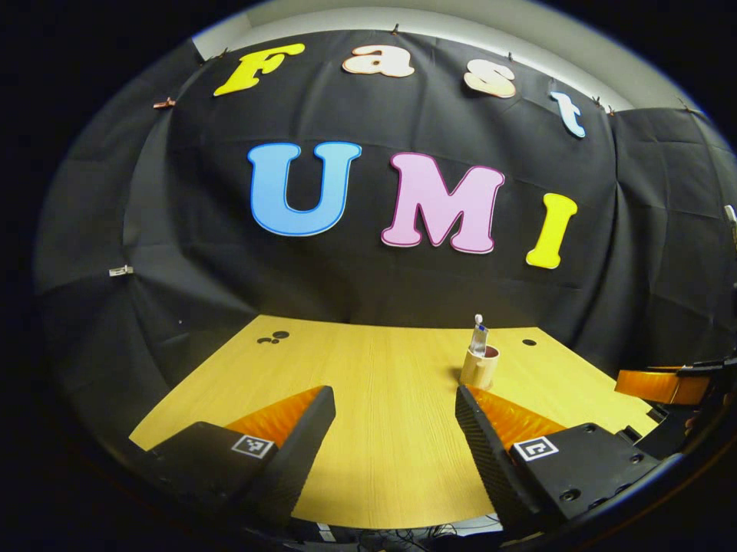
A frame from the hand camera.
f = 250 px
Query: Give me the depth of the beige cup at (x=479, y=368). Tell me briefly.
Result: Looking through the camera, the beige cup at (x=479, y=368) is about 435mm away.
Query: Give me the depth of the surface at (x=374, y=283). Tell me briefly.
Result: Looking through the camera, the surface at (x=374, y=283) is about 777mm away.
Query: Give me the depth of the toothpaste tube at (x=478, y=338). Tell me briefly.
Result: Looking through the camera, the toothpaste tube at (x=478, y=338) is about 445mm away.
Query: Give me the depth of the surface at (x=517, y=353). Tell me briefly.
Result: Looking through the camera, the surface at (x=517, y=353) is about 599mm away.
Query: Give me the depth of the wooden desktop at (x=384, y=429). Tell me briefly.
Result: Looking through the camera, the wooden desktop at (x=384, y=429) is about 345mm away.
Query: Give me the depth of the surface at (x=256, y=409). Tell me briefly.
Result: Looking through the camera, the surface at (x=256, y=409) is about 361mm away.
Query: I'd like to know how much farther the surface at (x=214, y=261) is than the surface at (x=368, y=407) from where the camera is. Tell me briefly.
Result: Behind the surface at (x=368, y=407), at a greater camera distance, sits the surface at (x=214, y=261), by 329mm.
